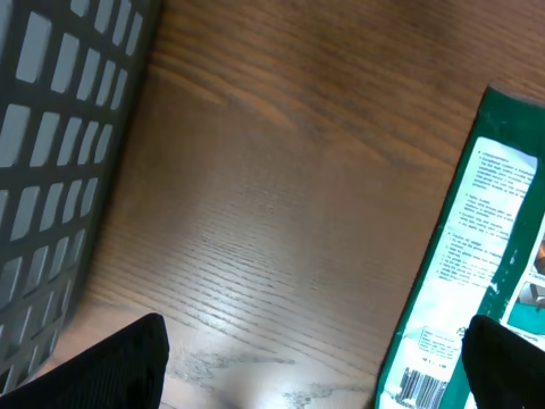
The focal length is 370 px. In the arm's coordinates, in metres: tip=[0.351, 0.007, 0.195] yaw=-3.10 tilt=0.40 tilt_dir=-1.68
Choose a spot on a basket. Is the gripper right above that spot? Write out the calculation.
Basket: at (25, 148)
Spot straight below the gripper: (296, 230)
Error right in the picture ~ -0.120 m
Error up in the picture ~ 0.053 m
Picture right, in the arm's axes = (cos(yaw), sin(yaw)) = (cos(-3.10), sin(-3.10)) = (-0.999, -0.042)
Picture up, in the arm's axes = (-sin(yaw), cos(yaw)) = (0.042, -0.999)
Move = error right * picture right + error up * picture up = -0.120 * (-0.999, -0.042) + 0.053 * (0.042, -0.999) = (0.122, -0.048) m
Goal = tip + move = (0.351, 0.007) + (0.122, -0.048) = (0.473, -0.041) m
Distance to move = sqrt(0.122**2 + (-0.048)**2) = 0.131 m
Lined up (within 0.02 m)? 0.131 >= 0.02, so no
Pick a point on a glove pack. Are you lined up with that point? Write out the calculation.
Glove pack: at (526, 238)
Spot straight below the gripper: (296, 230)
Error right in the picture ~ 0.182 m
Error up in the picture ~ -0.004 m
Picture right, in the arm's axes = (cos(yaw), sin(yaw)) = (cos(-3.10), sin(-3.10)) = (-0.999, -0.042)
Picture up, in the arm's axes = (-sin(yaw), cos(yaw)) = (0.042, -0.999)
Move = error right * picture right + error up * picture up = 0.182 * (-0.999, -0.042) + (-0.004) * (0.042, -0.999) = (-0.182, -0.004) m
Goal = tip + move = (0.351, 0.007) + (-0.182, -0.004) = (0.169, 0.003) m
Distance to move = sqrt((-0.182)**2 + (-0.004)**2) = 0.182 m
Lined up (within 0.02 m)? 0.182 >= 0.02, so no
